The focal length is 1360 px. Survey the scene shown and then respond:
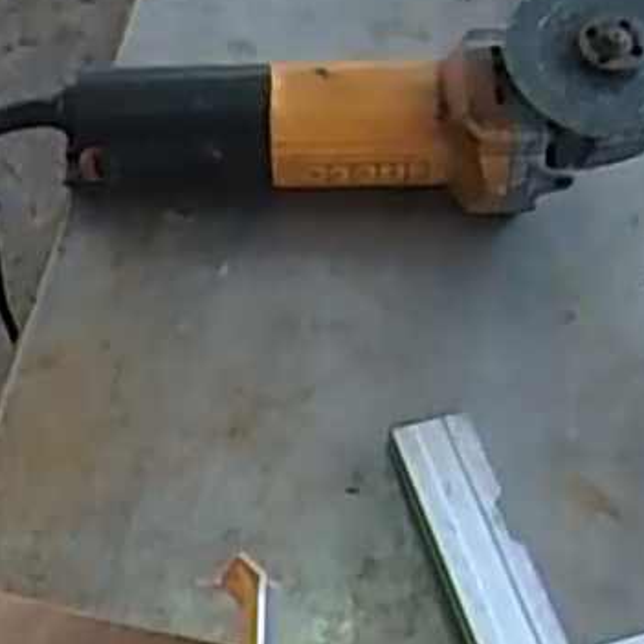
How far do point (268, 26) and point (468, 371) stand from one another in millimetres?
209

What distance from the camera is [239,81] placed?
1.955 feet

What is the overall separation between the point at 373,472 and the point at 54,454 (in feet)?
0.44

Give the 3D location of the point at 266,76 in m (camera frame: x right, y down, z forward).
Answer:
(-0.024, -0.109, 0.596)

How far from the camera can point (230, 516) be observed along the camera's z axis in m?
0.57

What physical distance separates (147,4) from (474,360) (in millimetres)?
250

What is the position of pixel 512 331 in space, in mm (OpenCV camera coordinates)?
(86, 4, 618)

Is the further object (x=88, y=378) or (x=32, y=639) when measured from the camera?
(x=88, y=378)

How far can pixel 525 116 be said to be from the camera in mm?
574

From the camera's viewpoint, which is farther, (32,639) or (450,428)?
(450,428)

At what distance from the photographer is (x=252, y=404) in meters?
0.59

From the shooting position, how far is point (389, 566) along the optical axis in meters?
0.56

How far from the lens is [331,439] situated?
587 millimetres

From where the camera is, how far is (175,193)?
62.5 centimetres

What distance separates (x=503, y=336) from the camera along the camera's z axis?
2.018 ft

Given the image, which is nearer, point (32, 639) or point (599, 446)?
point (32, 639)

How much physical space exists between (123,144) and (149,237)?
0.156 ft

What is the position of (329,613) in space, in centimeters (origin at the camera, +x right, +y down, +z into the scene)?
(0.3, 11.6, 54.8)

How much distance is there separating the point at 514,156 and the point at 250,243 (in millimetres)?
128

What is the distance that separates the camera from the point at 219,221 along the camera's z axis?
629 millimetres

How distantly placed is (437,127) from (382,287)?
0.08m
